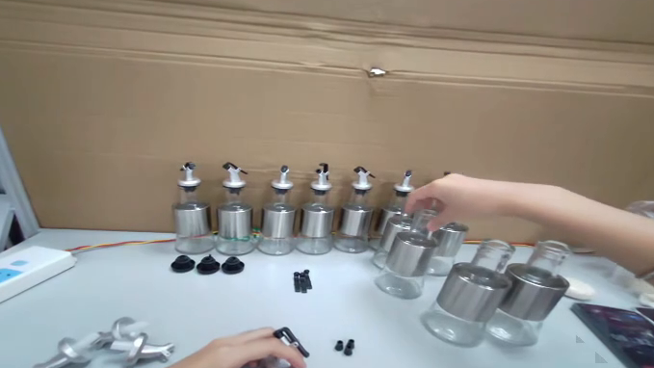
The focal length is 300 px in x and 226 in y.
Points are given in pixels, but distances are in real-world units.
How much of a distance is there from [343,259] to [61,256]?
40.0 centimetres

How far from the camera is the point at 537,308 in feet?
1.075

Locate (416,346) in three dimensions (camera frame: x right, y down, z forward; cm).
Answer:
(9.5, 22.8, 30.8)

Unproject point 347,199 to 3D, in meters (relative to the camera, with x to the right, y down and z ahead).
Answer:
(0.034, 0.038, 0.518)

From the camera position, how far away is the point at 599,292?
44.7cm

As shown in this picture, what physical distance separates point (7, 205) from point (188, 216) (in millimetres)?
296

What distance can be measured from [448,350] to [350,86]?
0.454m

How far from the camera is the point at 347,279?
1.364ft

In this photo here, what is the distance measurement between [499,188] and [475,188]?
19 mm

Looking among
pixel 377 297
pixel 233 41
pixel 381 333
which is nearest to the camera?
pixel 381 333

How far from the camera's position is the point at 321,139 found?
49.7 cm

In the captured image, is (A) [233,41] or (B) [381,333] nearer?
(B) [381,333]

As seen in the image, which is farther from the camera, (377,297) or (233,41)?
(233,41)

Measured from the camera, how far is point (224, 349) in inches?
8.44

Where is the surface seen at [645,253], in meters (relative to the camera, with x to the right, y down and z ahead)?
(0.213, 0.064, 0.216)

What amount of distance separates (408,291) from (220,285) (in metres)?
0.253

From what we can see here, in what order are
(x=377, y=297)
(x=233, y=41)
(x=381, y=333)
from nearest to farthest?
(x=381, y=333) < (x=377, y=297) < (x=233, y=41)

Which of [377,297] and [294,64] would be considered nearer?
[377,297]

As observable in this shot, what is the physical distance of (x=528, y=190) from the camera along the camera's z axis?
0.279 meters

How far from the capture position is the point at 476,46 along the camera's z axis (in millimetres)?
465

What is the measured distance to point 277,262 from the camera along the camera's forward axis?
1.485ft

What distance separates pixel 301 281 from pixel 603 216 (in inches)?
12.72

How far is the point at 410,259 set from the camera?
384mm
